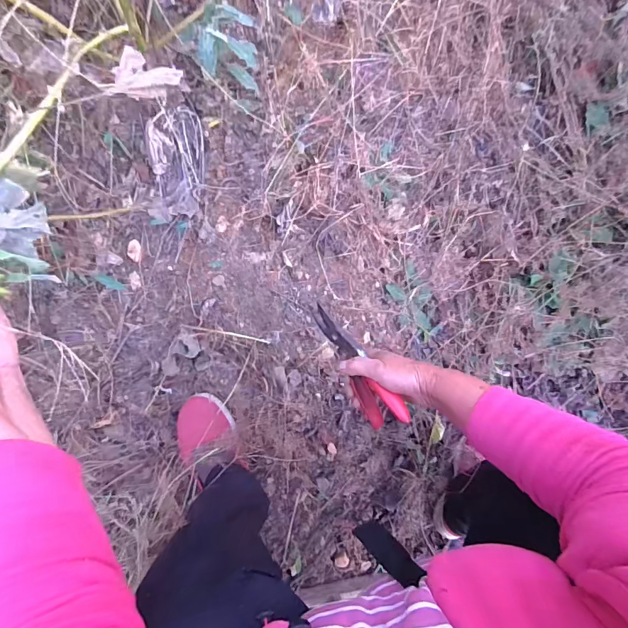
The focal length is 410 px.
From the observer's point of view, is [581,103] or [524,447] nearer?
[524,447]

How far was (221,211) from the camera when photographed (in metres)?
0.792

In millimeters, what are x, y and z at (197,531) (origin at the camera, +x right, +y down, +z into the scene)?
(-133, 249, 441)

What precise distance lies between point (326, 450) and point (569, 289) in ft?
2.159

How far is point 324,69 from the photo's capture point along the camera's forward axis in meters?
0.827

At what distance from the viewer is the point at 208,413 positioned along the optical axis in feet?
2.387

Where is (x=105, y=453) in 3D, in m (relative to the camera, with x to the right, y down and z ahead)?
(-0.378, 0.255, 0.720)

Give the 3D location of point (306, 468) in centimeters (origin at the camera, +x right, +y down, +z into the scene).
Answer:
(-1.4, 30.4, 76.4)

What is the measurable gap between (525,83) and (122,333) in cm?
101.1

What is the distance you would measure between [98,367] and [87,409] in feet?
0.279

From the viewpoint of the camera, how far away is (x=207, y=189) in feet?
2.566

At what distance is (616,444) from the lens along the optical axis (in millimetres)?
367

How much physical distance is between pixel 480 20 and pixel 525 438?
0.900 metres

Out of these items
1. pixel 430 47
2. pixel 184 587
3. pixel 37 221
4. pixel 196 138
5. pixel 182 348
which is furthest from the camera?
pixel 430 47

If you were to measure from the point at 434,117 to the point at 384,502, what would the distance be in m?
0.805

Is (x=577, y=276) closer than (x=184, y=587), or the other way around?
(x=184, y=587)

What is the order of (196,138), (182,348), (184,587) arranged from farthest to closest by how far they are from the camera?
1. (196,138)
2. (182,348)
3. (184,587)

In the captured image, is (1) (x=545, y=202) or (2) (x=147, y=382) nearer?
(2) (x=147, y=382)

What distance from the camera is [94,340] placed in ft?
2.373

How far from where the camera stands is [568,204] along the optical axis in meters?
0.937

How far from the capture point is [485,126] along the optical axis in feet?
3.157

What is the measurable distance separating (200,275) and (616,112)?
986 millimetres

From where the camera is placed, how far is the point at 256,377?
2.459 feet
